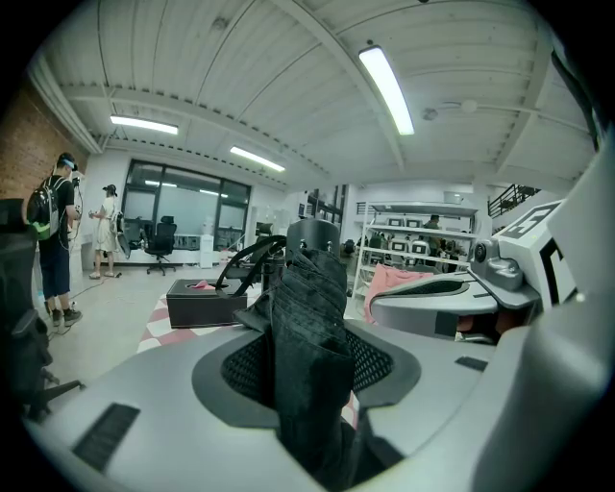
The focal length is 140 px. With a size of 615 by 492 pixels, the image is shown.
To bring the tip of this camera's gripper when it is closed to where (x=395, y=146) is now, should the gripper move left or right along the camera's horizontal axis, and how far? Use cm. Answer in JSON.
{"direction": "right", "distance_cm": 145.9}

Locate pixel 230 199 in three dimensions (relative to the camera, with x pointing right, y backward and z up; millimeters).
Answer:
(-2382, -4078, 1522)

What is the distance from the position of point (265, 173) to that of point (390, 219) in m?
3.831

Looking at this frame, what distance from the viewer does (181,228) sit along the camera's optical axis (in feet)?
10.377

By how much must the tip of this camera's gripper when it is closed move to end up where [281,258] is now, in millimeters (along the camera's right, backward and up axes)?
(-93, -362, 19)

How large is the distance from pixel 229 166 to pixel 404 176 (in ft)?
15.596

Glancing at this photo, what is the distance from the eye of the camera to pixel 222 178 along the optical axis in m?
3.760

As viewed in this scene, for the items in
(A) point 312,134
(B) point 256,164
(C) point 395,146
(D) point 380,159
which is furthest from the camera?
(B) point 256,164

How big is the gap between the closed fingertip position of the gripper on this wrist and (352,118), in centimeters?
266.5

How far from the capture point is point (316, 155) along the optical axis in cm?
295.8

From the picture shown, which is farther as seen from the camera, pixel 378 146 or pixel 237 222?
pixel 237 222

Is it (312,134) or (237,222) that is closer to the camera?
(312,134)

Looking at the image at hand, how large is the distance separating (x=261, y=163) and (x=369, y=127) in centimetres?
289.6

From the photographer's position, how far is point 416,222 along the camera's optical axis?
7.304 ft

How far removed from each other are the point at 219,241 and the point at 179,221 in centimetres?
129.8

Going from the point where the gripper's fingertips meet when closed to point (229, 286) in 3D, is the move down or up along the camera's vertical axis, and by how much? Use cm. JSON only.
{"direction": "down", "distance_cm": 6.0}

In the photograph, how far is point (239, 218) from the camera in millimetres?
4435

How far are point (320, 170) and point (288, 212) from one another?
6.336 ft

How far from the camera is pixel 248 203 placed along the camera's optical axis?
14.814 ft

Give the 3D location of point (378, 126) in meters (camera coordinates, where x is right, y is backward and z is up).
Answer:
(1.112, -1.750, 1.917)

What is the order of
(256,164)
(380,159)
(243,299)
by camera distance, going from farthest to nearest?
(256,164)
(380,159)
(243,299)

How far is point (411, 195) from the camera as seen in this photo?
6169 millimetres

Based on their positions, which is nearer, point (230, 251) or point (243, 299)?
point (243, 299)

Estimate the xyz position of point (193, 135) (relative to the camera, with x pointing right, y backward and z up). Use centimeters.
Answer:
(-240.6, -214.9, 239.1)

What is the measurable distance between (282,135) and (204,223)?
2.852 metres

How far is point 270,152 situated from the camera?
299.0 centimetres

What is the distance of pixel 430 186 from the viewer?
18.027ft
